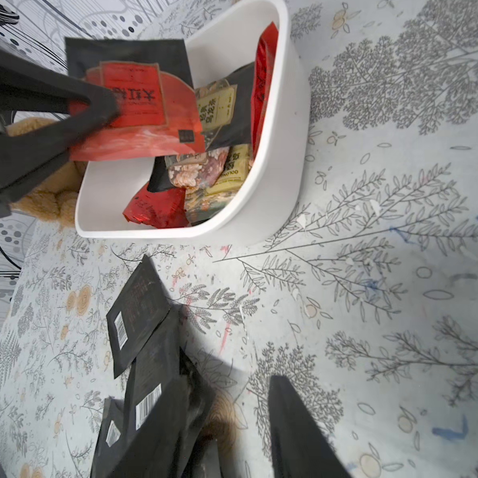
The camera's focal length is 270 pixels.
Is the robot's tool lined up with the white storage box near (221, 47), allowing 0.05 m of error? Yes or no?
No
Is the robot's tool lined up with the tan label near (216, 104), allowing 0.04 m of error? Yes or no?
No
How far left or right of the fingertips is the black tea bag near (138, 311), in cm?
Left by 9.0 cm
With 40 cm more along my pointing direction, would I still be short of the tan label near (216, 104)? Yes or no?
No
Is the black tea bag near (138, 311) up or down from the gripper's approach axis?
Down
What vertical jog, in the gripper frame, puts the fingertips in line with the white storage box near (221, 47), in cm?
Up by 11.8 cm
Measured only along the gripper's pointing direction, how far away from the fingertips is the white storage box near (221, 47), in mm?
204 mm
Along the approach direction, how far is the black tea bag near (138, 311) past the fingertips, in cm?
14.7 cm
